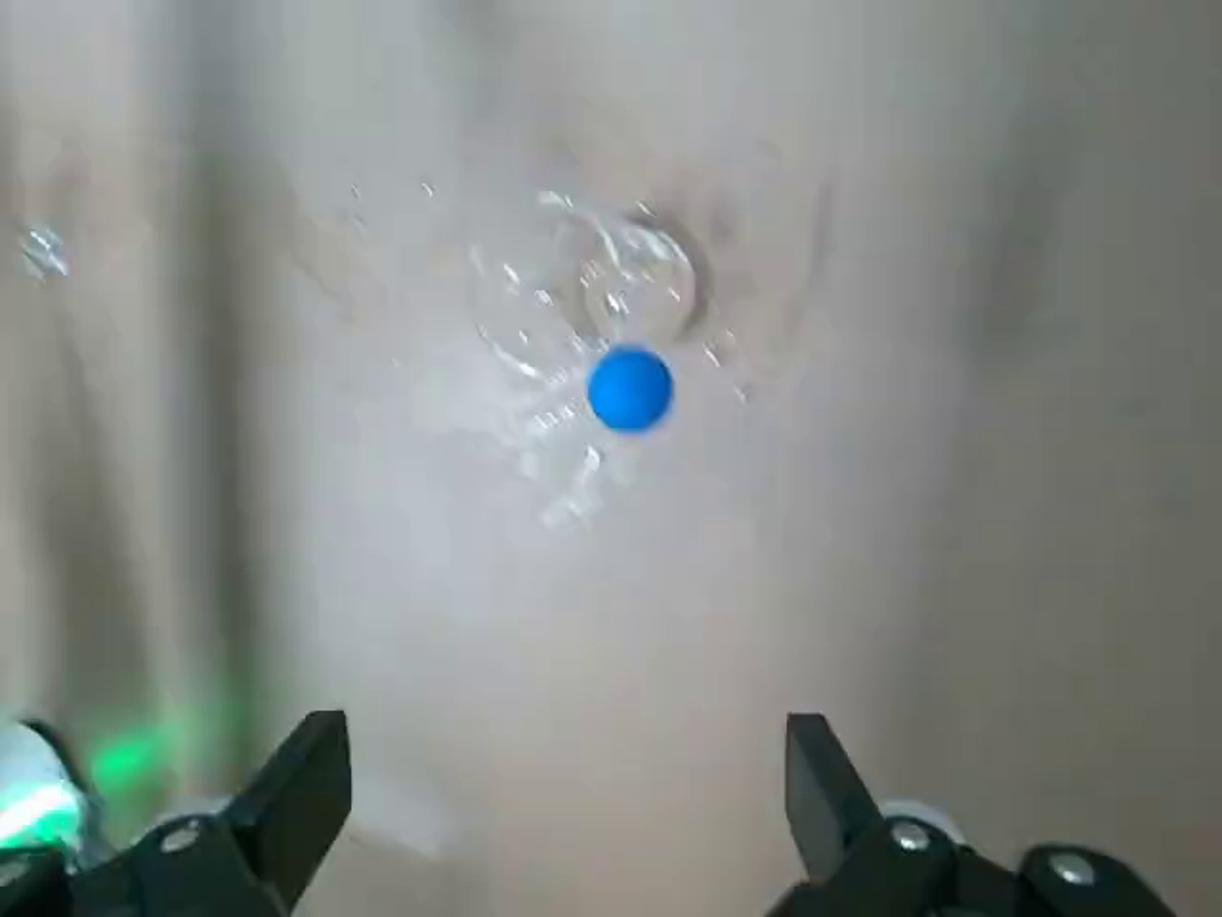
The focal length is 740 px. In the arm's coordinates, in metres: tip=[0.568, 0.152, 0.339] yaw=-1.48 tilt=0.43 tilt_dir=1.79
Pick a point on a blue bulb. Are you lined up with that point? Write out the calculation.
Blue bulb: at (631, 390)
Where the gripper would land: (824, 464)
Offset right in the picture ≈ -0.045 m
Offset up in the picture ≈ 0.058 m
Picture right, in the arm's axes = (cos(yaw), sin(yaw)) = (cos(-1.48), sin(-1.48)) = (0.091, -0.996)
Picture up, in the arm's axes = (-sin(yaw), cos(yaw)) = (0.996, 0.091)
Move = offset right × picture right + offset up × picture up = -0.045 × (0.091, -0.996) + 0.058 × (0.996, 0.091) = (0.054, 0.050) m
Target = tip + move = (0.568, 0.152) + (0.054, 0.050) = (0.622, 0.202) m
Length of the move = √(0.054² + 0.050²) = 0.074 m
Lined up (within 0.02 m)? 0.074 ≥ 0.02, so no
